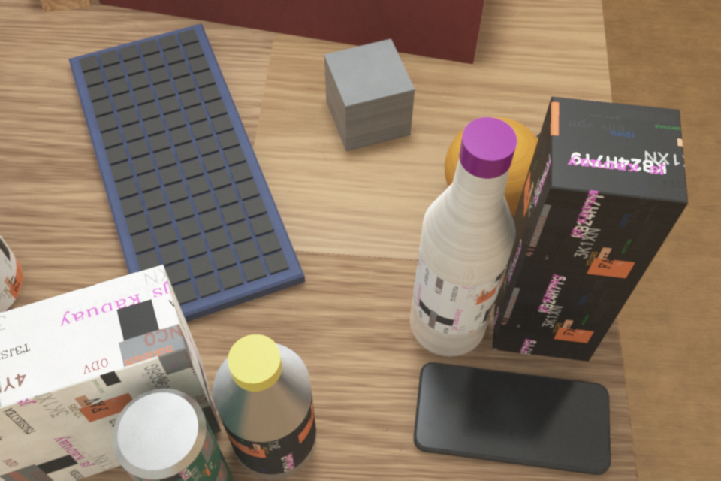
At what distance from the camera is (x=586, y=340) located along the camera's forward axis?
59.7cm

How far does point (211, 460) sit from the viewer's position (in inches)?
19.17

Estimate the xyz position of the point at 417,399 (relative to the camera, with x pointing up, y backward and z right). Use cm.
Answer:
(-11.8, -60.4, 4.3)

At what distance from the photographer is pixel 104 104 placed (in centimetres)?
73.6

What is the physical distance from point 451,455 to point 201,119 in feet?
1.190

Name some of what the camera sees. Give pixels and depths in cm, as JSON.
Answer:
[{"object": "phone", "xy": [513, 418], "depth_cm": 59.6}, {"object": "cube", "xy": [369, 94], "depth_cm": 68.5}]

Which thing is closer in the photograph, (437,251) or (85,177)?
(437,251)

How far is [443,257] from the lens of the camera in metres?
0.513

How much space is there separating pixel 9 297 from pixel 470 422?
368mm

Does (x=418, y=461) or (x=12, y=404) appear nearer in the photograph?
(x=12, y=404)

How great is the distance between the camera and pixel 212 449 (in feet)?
1.599

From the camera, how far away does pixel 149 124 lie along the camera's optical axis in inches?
28.50

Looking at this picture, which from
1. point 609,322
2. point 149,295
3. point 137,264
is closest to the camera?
point 149,295

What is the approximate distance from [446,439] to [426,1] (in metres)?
0.386

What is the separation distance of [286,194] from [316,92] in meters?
0.118

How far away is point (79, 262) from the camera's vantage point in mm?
670

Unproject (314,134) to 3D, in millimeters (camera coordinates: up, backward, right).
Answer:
(96, -741, -42)

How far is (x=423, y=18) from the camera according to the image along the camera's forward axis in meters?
0.750
